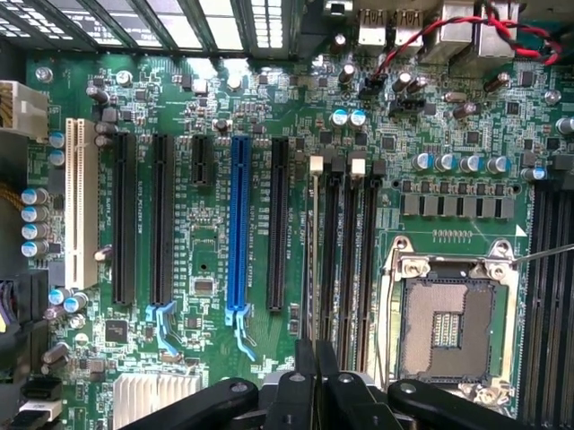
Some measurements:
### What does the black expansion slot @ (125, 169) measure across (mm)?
around 11 mm

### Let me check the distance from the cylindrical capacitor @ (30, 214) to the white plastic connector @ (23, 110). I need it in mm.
around 52 mm

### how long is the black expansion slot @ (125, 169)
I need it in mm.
around 90 mm

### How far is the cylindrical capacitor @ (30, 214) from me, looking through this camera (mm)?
around 182 mm

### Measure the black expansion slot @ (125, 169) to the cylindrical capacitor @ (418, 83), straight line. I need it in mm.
around 157 mm

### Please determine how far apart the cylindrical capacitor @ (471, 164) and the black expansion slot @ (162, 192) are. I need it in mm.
around 163 mm

